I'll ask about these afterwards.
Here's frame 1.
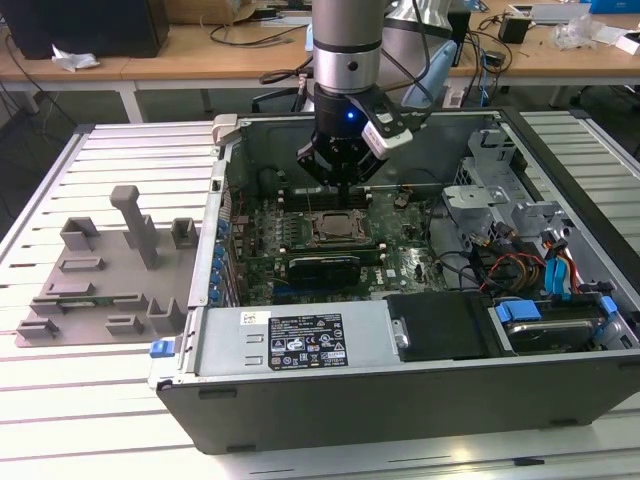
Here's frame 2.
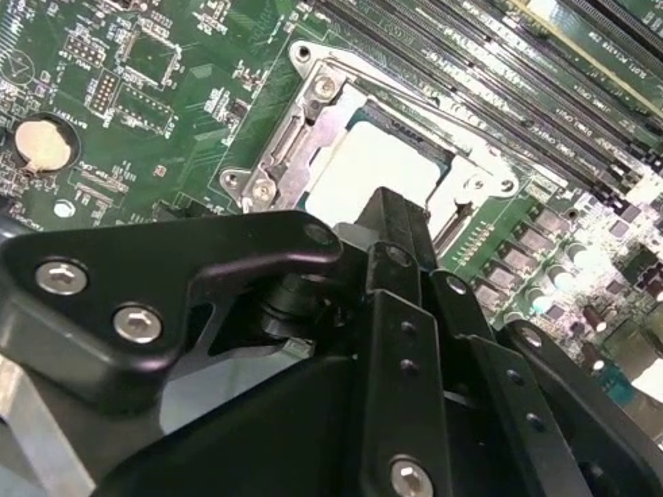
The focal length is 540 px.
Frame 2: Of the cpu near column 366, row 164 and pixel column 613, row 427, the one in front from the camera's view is pixel column 613, row 427.
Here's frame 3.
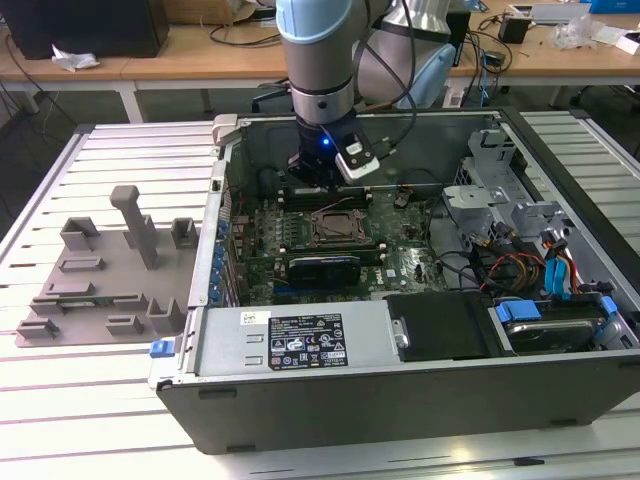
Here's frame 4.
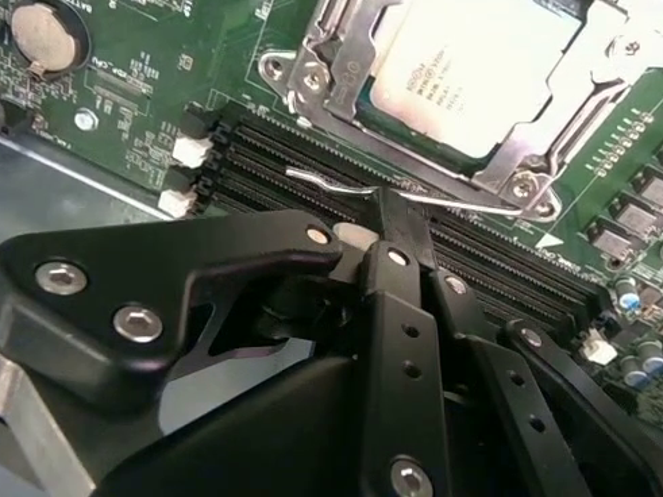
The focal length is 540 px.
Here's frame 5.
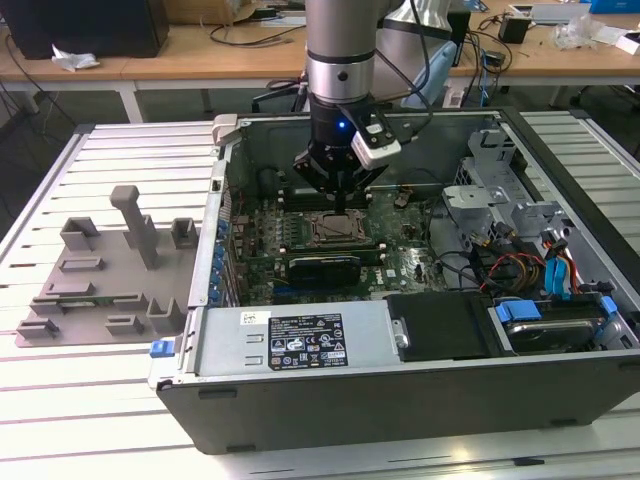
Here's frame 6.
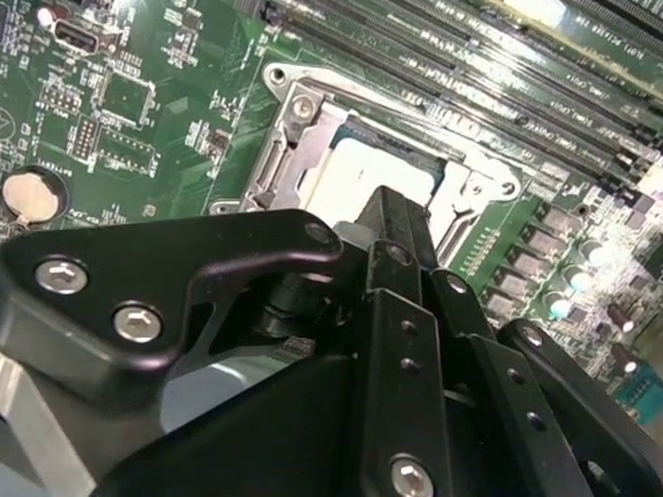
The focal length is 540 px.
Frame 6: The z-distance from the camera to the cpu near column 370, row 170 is 19.4 cm.
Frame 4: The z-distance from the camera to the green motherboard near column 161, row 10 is 15.8 cm.
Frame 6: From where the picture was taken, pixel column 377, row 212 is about 14.8 cm away.
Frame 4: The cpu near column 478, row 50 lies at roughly 13.8 cm from the camera.
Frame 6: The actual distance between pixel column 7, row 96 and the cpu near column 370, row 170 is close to 13.2 cm.
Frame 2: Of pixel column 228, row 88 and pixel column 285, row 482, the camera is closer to pixel column 285, row 482.
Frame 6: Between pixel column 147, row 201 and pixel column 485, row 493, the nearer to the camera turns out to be pixel column 485, row 493.
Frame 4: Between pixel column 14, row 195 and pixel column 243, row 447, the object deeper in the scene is pixel column 14, row 195.
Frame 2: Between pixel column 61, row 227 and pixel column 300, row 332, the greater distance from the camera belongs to pixel column 61, row 227.
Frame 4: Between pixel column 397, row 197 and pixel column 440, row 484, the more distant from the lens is pixel column 397, row 197.
